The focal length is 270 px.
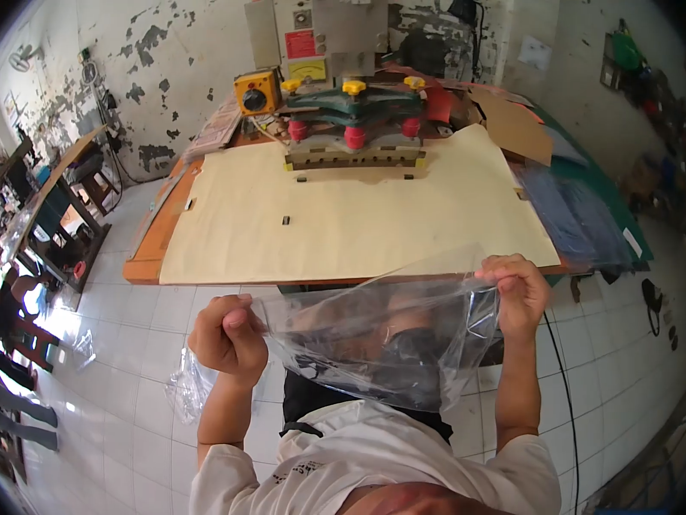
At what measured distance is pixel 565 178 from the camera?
0.634 metres

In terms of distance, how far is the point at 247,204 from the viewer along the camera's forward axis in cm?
59.9

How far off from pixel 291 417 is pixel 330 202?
1.753 feet

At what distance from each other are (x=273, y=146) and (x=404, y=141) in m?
0.431

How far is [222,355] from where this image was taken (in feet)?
0.656

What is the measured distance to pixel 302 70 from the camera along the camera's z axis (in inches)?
23.94

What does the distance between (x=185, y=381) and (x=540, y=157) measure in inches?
71.68

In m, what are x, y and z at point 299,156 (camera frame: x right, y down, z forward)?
(-0.094, -0.217, 0.540)

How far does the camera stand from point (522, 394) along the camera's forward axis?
30.0 centimetres

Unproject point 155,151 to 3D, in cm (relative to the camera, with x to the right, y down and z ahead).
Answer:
(-210.9, -121.3, 226.1)

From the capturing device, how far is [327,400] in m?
0.522

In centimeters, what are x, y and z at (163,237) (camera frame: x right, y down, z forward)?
(-46.2, -5.4, 57.2)

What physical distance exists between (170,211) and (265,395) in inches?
38.97

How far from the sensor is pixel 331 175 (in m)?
0.648

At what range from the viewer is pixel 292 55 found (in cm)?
57.0

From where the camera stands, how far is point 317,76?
62.8 cm
